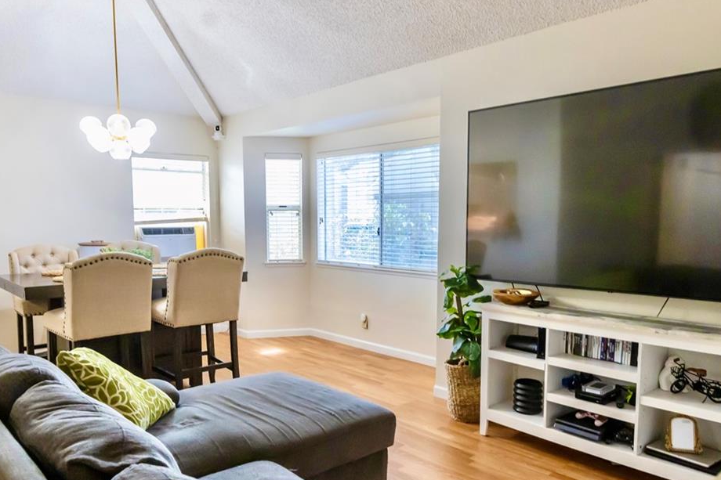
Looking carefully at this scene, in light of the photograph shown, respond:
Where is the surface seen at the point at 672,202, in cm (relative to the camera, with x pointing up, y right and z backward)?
(17, 147, -270)

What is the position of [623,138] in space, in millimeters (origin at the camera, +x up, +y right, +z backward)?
(496, 1300, -2842)

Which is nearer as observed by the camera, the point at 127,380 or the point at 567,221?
the point at 127,380

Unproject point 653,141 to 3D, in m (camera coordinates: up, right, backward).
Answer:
(0.46, 1.40, -2.74)

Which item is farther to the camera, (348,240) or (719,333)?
(348,240)

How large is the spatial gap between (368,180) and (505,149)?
7.16ft

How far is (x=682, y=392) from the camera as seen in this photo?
2.68m

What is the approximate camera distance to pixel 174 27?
483cm

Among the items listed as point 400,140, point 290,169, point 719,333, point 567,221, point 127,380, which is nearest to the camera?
point 127,380

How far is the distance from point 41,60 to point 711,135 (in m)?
4.84

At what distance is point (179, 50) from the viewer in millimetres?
5117

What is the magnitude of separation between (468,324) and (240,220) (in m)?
3.15

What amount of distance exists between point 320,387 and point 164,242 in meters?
3.95

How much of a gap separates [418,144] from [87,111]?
3.08 m

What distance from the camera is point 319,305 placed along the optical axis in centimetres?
597

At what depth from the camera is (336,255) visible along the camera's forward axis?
579 cm

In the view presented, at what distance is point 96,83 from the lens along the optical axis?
5166mm

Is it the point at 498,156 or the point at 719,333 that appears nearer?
the point at 719,333

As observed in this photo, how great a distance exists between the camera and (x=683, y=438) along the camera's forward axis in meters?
2.57

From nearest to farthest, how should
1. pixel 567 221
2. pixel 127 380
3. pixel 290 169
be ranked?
pixel 127 380 < pixel 567 221 < pixel 290 169

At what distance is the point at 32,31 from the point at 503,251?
3962 mm

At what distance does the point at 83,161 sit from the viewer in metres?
5.27

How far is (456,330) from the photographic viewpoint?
354 cm
